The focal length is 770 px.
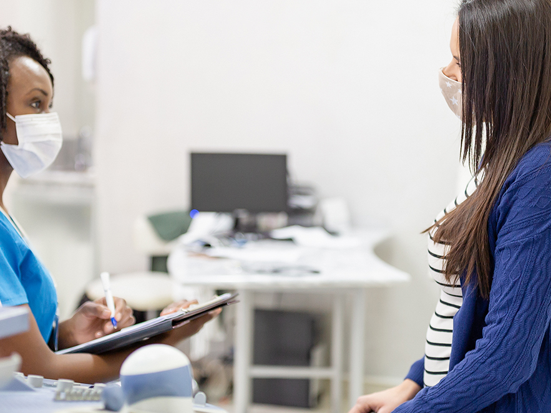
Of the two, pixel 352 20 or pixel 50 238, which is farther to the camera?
pixel 50 238

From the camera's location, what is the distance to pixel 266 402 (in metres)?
3.57

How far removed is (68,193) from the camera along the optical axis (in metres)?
4.35

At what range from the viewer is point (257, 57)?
12.6 ft

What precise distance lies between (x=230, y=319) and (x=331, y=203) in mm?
847

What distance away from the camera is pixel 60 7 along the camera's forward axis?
15.2 feet

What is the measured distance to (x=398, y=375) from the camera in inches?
148

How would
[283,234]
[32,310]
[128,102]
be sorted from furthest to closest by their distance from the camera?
[128,102] > [283,234] > [32,310]

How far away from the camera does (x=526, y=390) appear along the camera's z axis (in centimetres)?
117

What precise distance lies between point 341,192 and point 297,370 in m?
1.03

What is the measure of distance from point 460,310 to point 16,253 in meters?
0.75

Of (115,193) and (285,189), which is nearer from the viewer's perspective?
(285,189)

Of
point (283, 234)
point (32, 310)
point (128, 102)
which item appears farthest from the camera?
point (128, 102)

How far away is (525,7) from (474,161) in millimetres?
273

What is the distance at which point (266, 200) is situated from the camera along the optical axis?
11.2 feet

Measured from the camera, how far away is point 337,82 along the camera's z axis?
12.2ft

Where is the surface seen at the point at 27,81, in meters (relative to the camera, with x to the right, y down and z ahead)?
(-0.46, -0.23, 1.44)

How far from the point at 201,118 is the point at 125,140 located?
444 millimetres

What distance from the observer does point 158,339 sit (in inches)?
58.8

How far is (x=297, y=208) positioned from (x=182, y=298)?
0.87 m

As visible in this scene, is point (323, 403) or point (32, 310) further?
point (323, 403)

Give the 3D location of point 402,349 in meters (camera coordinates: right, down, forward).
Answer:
(0.62, 0.70, 3.74)

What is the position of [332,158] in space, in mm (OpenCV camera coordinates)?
(280, -235, 3765)
